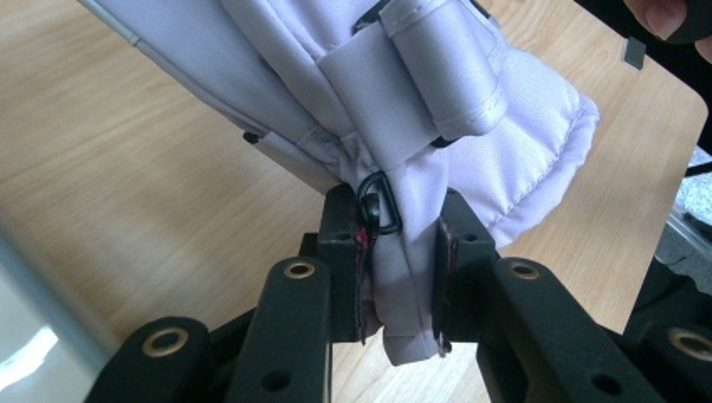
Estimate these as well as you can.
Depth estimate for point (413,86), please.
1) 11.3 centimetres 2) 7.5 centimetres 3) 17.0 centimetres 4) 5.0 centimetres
2
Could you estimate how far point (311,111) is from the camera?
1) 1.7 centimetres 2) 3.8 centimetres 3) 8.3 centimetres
3
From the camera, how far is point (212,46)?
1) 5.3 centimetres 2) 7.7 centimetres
2
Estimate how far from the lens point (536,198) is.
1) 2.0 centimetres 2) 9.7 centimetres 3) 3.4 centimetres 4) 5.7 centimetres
2
